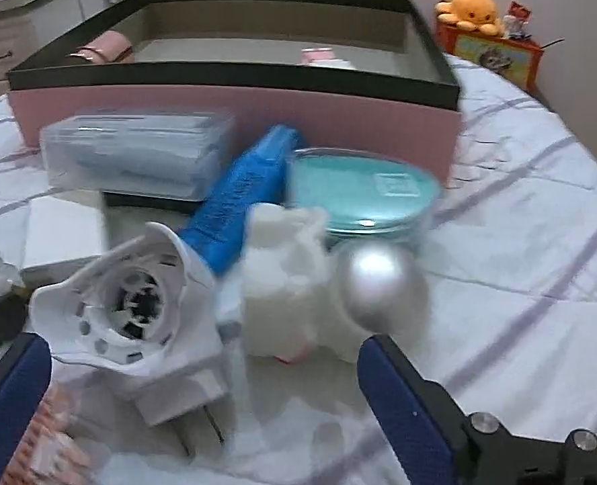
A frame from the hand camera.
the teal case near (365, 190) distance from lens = 174 millimeters
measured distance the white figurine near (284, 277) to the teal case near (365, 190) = 70 millimeters
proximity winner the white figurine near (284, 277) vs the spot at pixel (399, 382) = The spot at pixel (399, 382)
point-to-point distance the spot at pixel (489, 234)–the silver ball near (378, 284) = 105 millimeters
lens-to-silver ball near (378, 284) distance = 127 millimeters
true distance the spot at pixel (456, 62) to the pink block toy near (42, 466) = 430 millimeters
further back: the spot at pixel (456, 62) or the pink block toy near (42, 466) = The spot at pixel (456, 62)
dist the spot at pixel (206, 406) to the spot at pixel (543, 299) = 154 millimeters
